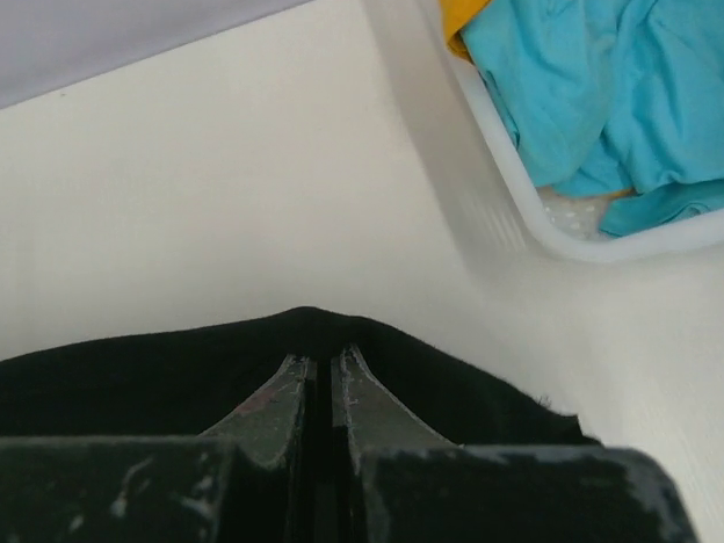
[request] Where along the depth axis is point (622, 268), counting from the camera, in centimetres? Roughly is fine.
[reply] About 37 centimetres.
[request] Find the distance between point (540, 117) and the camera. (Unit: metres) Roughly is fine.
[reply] Looks like 0.32 metres.
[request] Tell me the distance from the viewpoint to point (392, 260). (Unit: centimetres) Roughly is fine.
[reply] 40 centimetres from the camera.
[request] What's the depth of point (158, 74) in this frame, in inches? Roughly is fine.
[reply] Maybe 19 inches.
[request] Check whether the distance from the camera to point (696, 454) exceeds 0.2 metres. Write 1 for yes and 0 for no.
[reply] 1
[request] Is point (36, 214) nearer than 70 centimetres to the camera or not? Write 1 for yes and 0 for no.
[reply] 1
